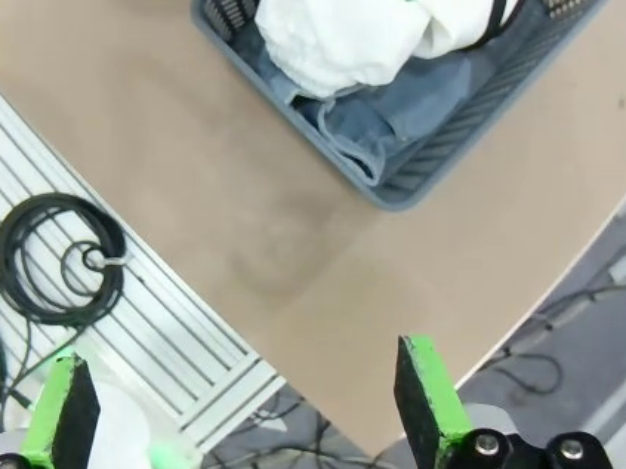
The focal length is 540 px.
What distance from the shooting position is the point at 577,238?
51.6 cm

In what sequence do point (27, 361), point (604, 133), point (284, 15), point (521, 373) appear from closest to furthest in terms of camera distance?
point (284, 15)
point (604, 133)
point (27, 361)
point (521, 373)

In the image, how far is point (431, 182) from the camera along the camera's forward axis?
0.378 metres

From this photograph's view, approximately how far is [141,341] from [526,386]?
1.220 meters

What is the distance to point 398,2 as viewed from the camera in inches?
13.91

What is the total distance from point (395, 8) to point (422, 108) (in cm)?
13.3

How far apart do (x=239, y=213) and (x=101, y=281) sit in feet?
0.809

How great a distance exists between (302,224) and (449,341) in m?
0.186

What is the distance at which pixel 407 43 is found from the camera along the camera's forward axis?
372mm

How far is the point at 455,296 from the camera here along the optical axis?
0.515 m

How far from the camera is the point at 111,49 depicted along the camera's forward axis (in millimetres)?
480

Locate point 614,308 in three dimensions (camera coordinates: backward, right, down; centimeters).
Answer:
(-146.3, 92.6, 22.8)

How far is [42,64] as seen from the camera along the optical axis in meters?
0.477

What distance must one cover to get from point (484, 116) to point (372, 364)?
0.261 m

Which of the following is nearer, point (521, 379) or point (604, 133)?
point (604, 133)

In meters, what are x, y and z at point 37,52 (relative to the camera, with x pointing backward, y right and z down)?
(-0.476, -0.277, -0.185)

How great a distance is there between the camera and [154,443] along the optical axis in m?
0.653

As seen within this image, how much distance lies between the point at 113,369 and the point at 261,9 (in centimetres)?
48.8

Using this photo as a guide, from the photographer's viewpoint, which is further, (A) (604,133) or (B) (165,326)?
(B) (165,326)

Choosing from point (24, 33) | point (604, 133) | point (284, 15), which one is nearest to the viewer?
point (284, 15)

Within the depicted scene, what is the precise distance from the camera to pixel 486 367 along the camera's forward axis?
1.454 meters

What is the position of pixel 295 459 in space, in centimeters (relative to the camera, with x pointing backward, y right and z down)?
(-143.5, -4.2, 63.5)

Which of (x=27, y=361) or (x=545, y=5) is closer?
(x=545, y=5)
